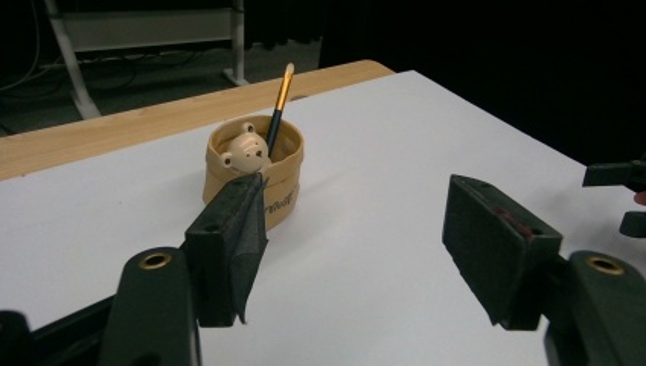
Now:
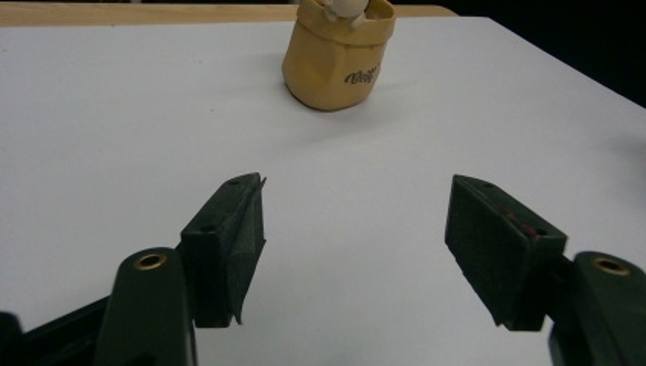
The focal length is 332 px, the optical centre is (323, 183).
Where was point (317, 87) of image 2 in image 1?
hidden
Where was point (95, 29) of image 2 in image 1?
[3, 184]
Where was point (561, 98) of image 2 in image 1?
[483, 157]
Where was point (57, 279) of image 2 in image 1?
out of view
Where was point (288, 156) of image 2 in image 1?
hidden
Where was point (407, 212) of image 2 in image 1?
[333, 350]
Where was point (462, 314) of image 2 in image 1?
out of view
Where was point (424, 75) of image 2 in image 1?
[351, 162]
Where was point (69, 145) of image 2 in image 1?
out of view
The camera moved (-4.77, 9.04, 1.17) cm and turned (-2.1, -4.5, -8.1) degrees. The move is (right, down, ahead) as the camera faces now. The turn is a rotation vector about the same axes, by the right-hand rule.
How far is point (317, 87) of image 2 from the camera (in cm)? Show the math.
Match in image 1: hidden, so can't triangulate
Estimated depth ≈ 26.5 cm
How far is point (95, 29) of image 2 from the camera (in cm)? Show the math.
Match in image 1: (3, 184)
Lens distortion: small
With the camera's turn undone = (3, 184) rotated by (2.1, 4.5, 8.1) degrees = (53, 132)
Disparity in y = 132 - 29 = 103 px
Pixels from centre = 132 - 183 = -51 px
Depth = (focal length * move down - pixels from centre * move ahead) / disparity = (332 * 9.04 - (-51) * 1.17) / 103 = (3001.28 - (-59.67)) / 103 = 3060.95 / 103 = 29.7 cm
